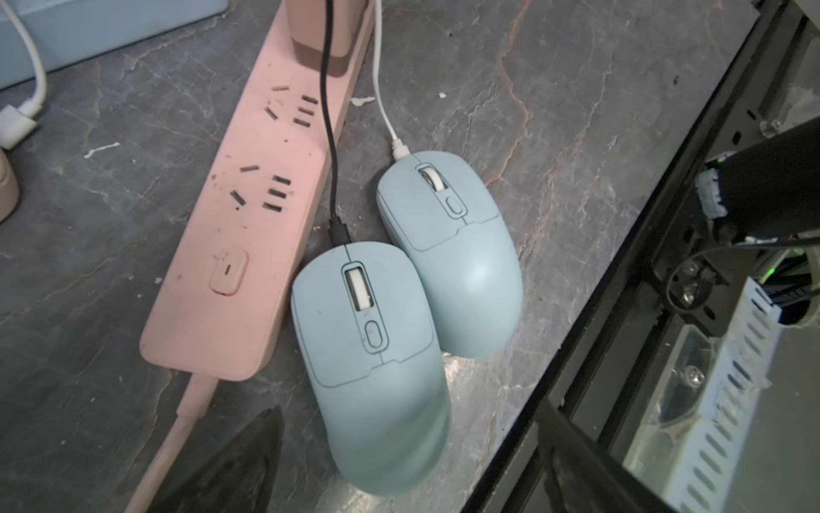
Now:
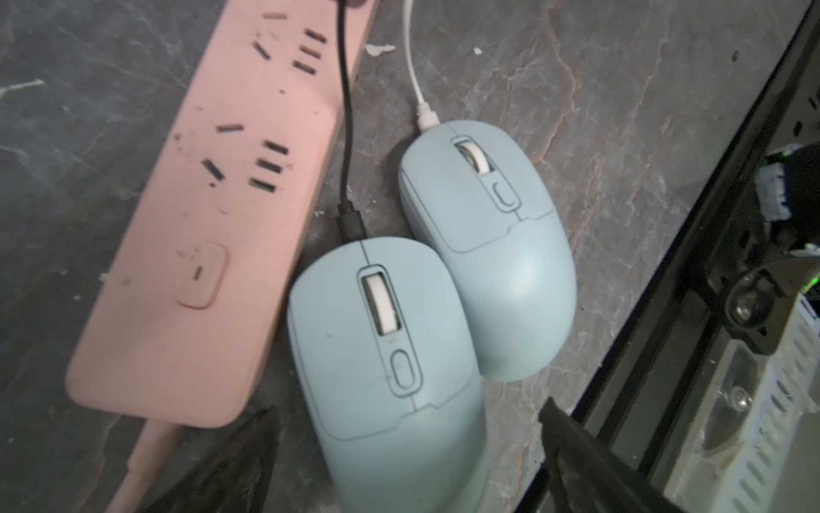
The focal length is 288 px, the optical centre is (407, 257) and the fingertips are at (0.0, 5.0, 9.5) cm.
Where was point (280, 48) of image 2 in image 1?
[284, 110]
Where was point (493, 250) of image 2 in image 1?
[446, 247]
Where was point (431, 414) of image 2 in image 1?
[396, 367]
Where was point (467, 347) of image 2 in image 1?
[427, 319]
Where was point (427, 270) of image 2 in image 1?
[395, 264]
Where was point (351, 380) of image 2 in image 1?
[335, 341]
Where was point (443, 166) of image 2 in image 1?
[409, 187]
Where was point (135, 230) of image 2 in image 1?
[185, 242]
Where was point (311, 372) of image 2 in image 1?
[307, 338]
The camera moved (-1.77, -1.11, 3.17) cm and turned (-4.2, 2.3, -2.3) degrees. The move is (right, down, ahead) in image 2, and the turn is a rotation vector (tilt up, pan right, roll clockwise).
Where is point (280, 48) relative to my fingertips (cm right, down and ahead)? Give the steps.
Match in image 1: (284, 110)
Lens distortion: small
Without the rotation = (284, 110) rotated by (4.2, -2.3, 2.3) degrees = (271, 74)
Disparity in y = 74 - 48 = 26 px
Pixels from centre = 74 - 257 = -183 px
Depth = (focal length × move down - pixels from centre × move ahead) / disparity = (288 × (-1.11) - (-183) × 3.17) / 26 = (-319.68 - (-580.11)) / 26 = 260.43 / 26 = 10.0 cm
Right of the camera ≈ -4.4 cm
Down from the camera ≈ -6.8 cm
Offset = (right, down, depth) - fingertips = (-4.4, -6.8, 10.0) - (0.0, 5.0, 9.5) = (-4.4, -11.8, 0.5) cm
If I closed now, would that point be between the fingertips? no
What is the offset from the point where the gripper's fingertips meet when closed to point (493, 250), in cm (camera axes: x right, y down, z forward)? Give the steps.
Match in image 1: (446, 247)
Lens distortion: small
Without the rotation = (446, 247) rotated by (4.2, -2.3, 2.3) degrees = (435, 227)
Disparity in x = 435 - 493 = -58 px
Pixels from centre = 435 - 407 = 28 px
Depth = (focal length × move right - pixels from centre × move ahead) / disparity = (288 × (-1.77) - 28 × 3.17) / (-58) = (-509.76 - 88.76) / (-58) = -598.52 / (-58) = 10.3 cm
Right of the camera = (x - centre x) × depth / focal length = (493 - 407) × 10.3 / 288 = 3.1 cm
Down from the camera = (y - centre y) × depth / focal length = (250 - 257) × 10.3 / 288 = -0.3 cm
Offset = (right, down, depth) - fingertips = (3.1, -0.3, 10.3) - (0.0, 5.0, 9.5) = (3.1, -5.3, 0.8) cm
If I closed now, would that point be between the fingertips? no
